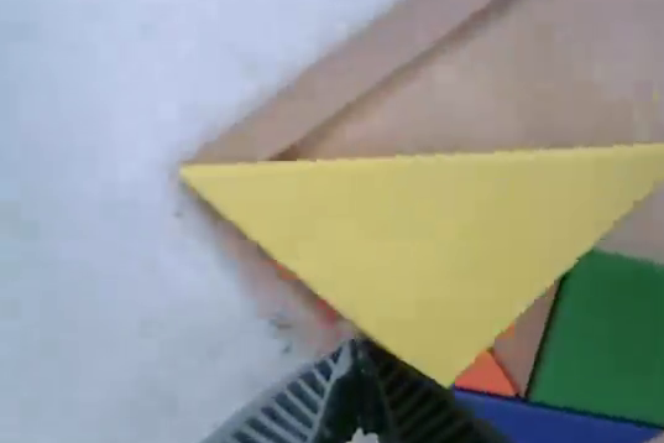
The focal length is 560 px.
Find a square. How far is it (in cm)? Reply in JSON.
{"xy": [633, 322], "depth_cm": 12.8}
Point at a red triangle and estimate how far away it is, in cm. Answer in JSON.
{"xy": [485, 376], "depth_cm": 13.4}
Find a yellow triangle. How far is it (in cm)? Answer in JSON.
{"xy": [429, 248], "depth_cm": 11.8}
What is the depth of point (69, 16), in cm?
11.8
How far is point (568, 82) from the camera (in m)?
0.118
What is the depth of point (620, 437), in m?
0.137
